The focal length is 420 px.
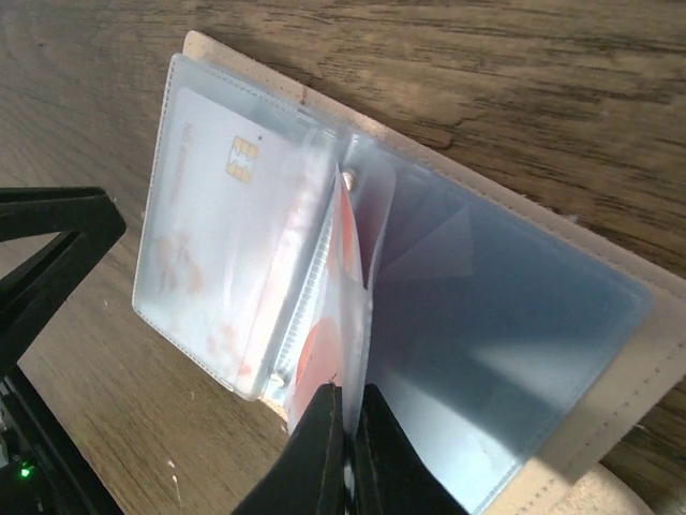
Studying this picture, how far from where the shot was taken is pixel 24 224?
0.139m

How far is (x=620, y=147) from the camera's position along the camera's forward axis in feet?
0.244

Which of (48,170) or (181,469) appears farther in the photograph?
(48,170)

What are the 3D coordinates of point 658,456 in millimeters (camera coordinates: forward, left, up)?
(80, -61, -38)

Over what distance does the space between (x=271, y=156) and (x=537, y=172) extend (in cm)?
6.8

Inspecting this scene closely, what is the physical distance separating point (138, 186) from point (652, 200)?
0.181m

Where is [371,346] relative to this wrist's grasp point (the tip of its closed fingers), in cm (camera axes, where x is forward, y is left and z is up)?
(1.3, -0.6, 1.2)

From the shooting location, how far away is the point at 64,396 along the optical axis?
30.5cm

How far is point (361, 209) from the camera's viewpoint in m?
0.103

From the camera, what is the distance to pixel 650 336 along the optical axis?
0.248 feet

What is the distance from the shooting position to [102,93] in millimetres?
186

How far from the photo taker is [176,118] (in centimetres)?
13.6

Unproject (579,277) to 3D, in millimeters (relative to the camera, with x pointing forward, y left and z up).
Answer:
(79, -46, -4)

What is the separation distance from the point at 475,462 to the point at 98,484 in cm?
31.9

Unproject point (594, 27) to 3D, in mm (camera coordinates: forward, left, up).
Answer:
(74, -45, 41)

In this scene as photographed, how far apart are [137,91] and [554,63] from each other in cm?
15.5

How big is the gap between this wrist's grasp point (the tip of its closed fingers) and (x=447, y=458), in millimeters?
29

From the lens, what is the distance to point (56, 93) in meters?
0.216

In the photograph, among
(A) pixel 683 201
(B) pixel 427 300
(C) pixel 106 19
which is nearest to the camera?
(A) pixel 683 201

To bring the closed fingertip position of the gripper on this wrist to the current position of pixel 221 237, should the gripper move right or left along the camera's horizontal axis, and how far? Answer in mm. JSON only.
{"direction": "left", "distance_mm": 40}

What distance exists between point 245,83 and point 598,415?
0.121m

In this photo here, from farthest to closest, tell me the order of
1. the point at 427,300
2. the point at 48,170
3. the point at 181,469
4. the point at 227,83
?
the point at 48,170 > the point at 181,469 > the point at 227,83 > the point at 427,300

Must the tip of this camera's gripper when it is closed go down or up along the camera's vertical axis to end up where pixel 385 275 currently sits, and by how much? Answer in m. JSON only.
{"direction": "up", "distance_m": 0.030}

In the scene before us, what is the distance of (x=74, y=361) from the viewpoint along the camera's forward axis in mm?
278

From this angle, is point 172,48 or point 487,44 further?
point 172,48

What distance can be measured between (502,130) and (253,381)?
106 mm

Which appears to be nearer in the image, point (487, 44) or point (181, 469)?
point (487, 44)
